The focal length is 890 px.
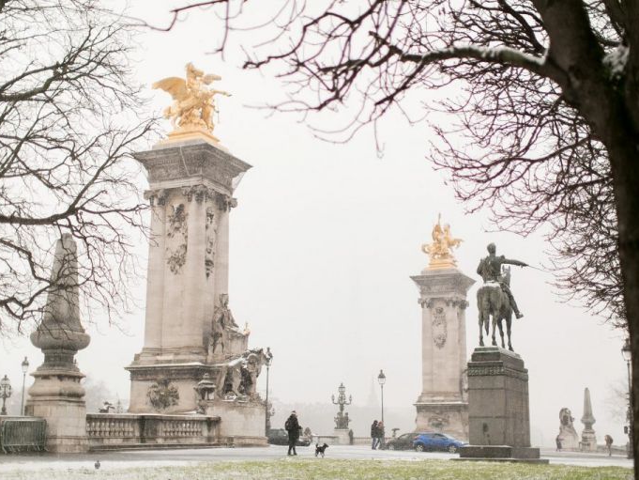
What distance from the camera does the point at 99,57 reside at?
56.3ft

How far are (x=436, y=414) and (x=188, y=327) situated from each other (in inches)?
1038

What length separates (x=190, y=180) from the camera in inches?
1633

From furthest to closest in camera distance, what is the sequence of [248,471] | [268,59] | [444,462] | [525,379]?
[525,379], [444,462], [248,471], [268,59]

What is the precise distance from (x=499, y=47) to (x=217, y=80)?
127ft

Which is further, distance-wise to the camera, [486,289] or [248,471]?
[486,289]

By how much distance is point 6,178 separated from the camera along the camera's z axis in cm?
1579

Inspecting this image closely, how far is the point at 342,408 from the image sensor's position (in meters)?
63.1

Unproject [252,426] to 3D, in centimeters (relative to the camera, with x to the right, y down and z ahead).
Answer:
(-273, 765, 3642)

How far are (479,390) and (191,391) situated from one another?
1739 cm

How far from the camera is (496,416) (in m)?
24.6

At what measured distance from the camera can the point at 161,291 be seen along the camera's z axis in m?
41.8

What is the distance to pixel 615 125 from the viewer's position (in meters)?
5.69

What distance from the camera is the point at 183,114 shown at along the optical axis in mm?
43145

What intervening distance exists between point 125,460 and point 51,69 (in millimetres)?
9237

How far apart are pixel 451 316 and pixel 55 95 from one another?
49.5 m

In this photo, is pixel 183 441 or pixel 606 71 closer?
pixel 606 71

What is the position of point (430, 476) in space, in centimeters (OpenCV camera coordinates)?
(182, 389, 1460)

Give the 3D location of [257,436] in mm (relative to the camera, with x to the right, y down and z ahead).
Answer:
(-2568, 8134, 36891)

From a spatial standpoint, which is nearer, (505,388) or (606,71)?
(606,71)

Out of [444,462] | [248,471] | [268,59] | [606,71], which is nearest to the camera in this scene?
[606,71]

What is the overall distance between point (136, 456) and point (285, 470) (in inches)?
311

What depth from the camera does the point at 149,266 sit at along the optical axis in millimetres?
42325
